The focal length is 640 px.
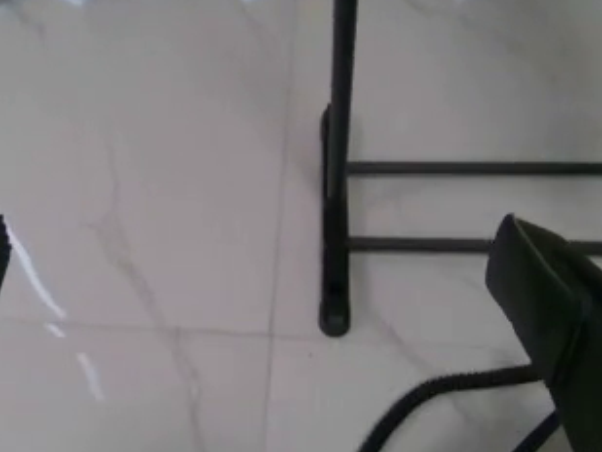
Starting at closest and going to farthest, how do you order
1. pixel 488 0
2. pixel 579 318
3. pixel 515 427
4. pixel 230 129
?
pixel 579 318 < pixel 515 427 < pixel 230 129 < pixel 488 0

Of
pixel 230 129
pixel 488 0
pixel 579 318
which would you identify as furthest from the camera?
pixel 488 0

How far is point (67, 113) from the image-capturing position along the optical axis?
1.066 metres

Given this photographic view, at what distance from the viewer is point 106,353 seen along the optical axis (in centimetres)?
79.6

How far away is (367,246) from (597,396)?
72.4cm

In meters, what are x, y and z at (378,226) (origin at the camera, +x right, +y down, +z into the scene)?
(0.107, 0.003, 0.932)

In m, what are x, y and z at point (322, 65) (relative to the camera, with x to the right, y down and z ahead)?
(0.033, -0.280, 1.134)

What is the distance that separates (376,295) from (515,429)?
0.745 ft

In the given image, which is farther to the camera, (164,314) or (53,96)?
(53,96)

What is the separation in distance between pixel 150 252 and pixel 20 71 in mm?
513

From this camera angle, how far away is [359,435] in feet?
2.457

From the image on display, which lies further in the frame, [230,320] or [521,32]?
[521,32]

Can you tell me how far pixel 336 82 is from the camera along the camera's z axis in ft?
2.358

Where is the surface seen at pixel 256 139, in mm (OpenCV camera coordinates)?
(-76, -140, 1032)

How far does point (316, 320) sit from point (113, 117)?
512 millimetres

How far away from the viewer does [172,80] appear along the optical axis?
43.96 inches

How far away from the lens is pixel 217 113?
3.499 ft

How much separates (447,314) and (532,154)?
0.319m

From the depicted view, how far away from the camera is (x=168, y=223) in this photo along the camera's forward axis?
0.926m

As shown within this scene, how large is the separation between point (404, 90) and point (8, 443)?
81.6cm

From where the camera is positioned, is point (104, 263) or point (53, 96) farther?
point (53, 96)

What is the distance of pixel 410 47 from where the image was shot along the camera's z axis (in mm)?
1168

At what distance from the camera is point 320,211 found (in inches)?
37.25
